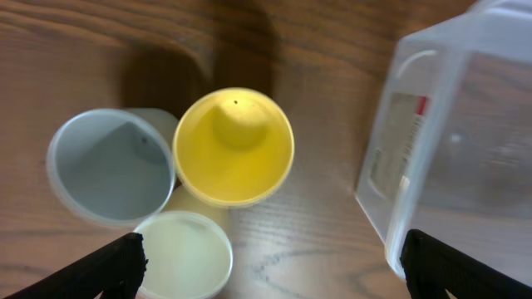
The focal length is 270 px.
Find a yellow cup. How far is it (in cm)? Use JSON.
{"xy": [233, 137], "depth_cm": 25.0}
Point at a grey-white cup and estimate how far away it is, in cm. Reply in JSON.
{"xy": [110, 164], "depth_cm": 22.3}
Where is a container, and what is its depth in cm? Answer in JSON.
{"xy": [444, 186], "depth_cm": 28.3}
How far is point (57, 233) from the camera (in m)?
0.271
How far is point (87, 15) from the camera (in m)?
0.218
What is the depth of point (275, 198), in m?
0.276
